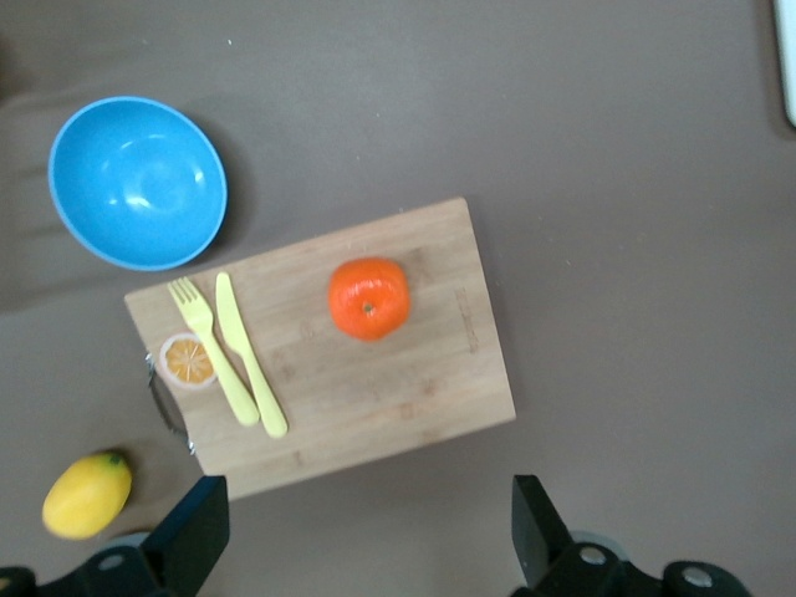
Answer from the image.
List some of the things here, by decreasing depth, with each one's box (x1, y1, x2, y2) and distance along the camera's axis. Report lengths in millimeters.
1. wooden cutting board: [126, 198, 515, 499], 485 mm
2. orange tangerine: [160, 333, 216, 389], 456 mm
3. yellow knife: [215, 272, 287, 438], 454 mm
4. yellow lemon: [42, 451, 132, 540], 453 mm
5. yellow fork: [168, 277, 260, 427], 443 mm
6. blue bowl: [49, 97, 228, 271], 412 mm
7. orange tangerine: [327, 257, 412, 342], 402 mm

